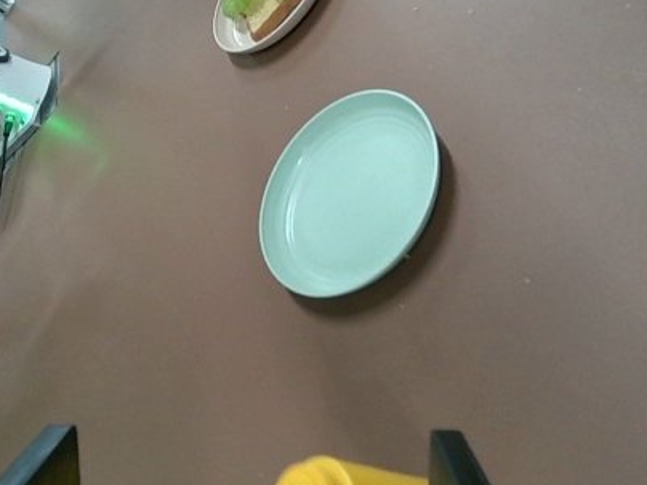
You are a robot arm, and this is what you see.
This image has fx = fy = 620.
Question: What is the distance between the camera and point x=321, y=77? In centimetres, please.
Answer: Depth: 66.8 centimetres.

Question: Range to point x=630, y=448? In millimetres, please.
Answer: Roughly 362 millimetres.

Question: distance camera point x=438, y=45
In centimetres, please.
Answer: Depth: 57.2 centimetres.

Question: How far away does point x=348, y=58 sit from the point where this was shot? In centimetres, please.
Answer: 65.2 centimetres, roughly.

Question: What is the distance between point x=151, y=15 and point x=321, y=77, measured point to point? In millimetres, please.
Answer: Roughly 510 millimetres in a straight line.

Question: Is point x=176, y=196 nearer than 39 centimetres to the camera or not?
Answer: No

